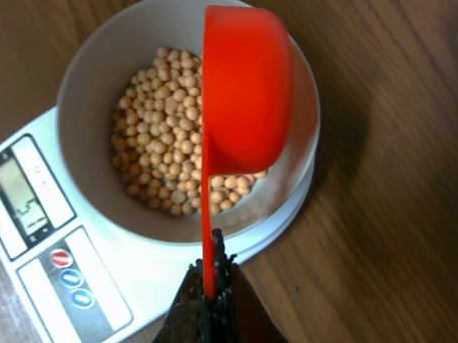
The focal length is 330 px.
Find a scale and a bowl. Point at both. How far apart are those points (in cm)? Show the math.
Scale: pixel (96, 277), depth: about 19.9 cm
Bowl: pixel (159, 23), depth: about 16.4 cm
Difference in the image plane: about 14.7 cm
Depth difference = 19.9 - 16.4 = 3.5 cm
Straight-line distance = sqrt(difference in the image plane^2 + depth difference^2) = sqrt(14.7^2 + 3.5^2) = 15.1 cm
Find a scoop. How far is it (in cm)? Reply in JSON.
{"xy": [246, 69], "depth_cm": 9.7}
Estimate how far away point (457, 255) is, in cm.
20.8
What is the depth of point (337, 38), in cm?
23.5
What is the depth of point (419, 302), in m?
0.20
